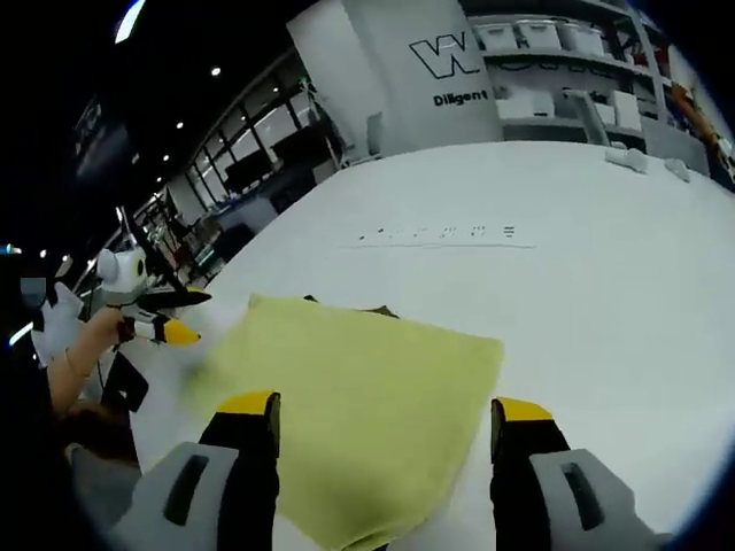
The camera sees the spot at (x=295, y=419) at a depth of 18.7 cm.
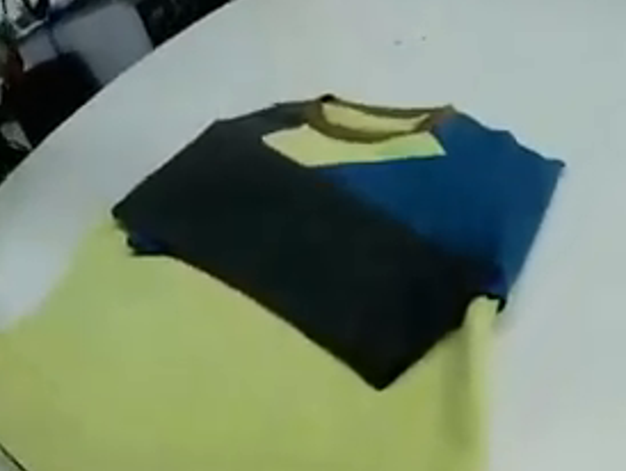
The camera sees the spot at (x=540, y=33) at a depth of 52.4 cm.
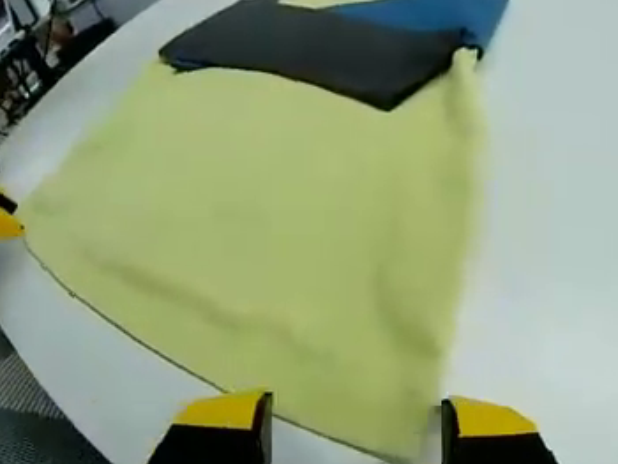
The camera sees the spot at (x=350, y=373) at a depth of 13.0 cm.
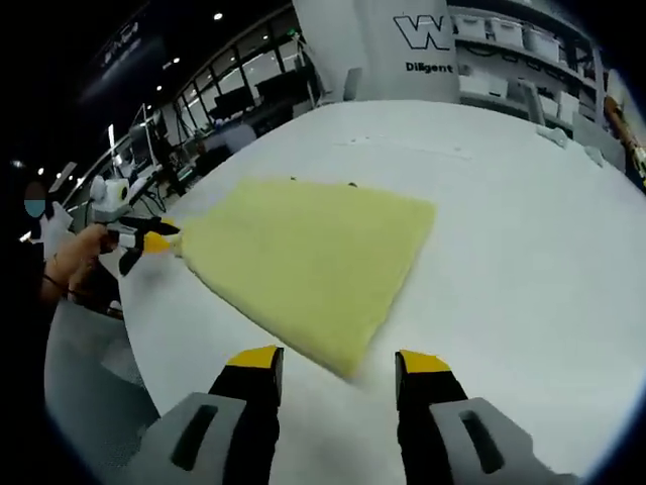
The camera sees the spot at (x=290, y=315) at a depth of 18.5 cm.
